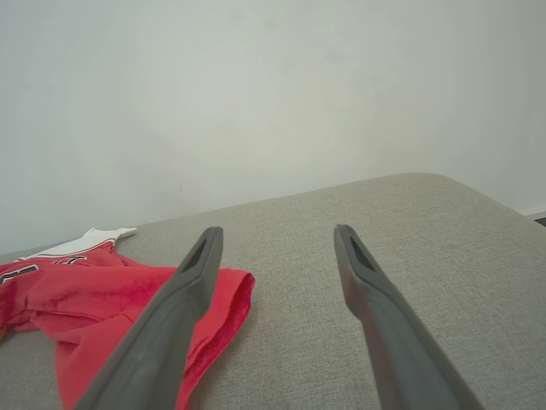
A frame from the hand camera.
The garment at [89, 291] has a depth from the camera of 245 mm.
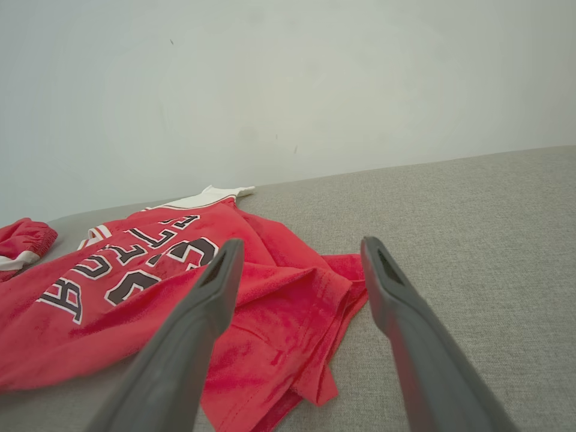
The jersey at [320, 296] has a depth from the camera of 183 mm.
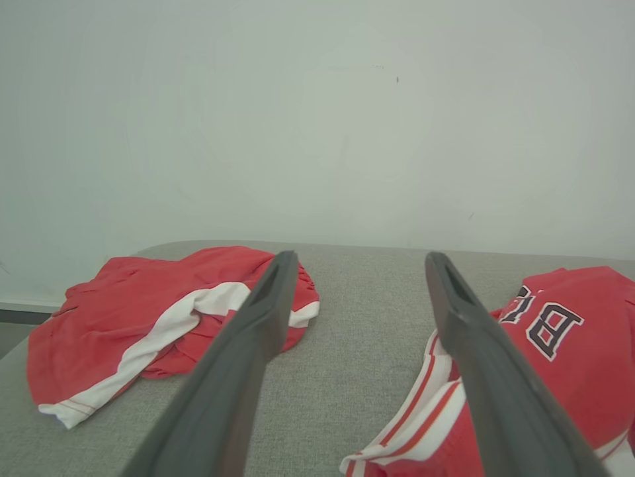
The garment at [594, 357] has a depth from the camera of 181 mm.
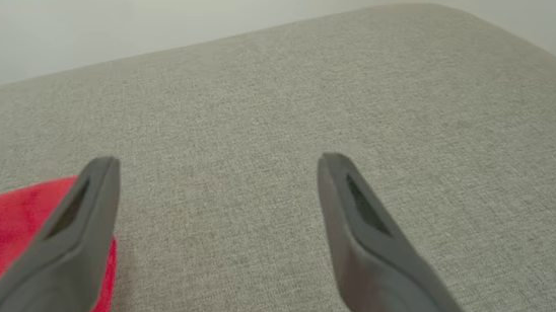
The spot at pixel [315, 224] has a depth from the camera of 236 mm.
